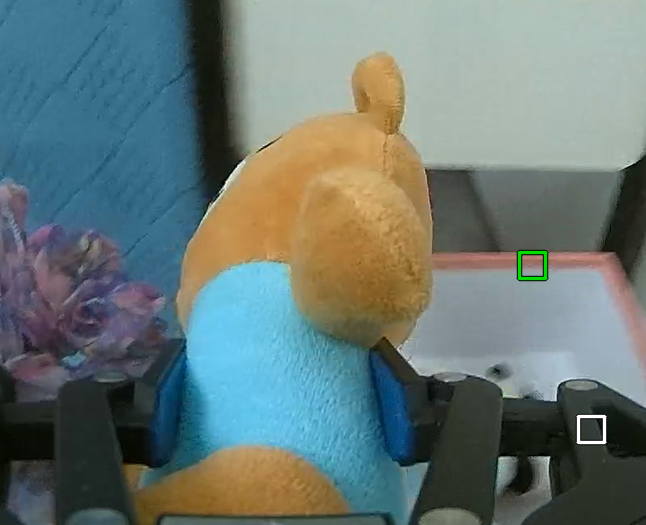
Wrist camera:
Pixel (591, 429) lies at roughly 7.8 cm from the camera.
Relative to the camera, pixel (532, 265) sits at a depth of 43.5 cm.
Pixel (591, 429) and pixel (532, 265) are 37.7 cm apart.
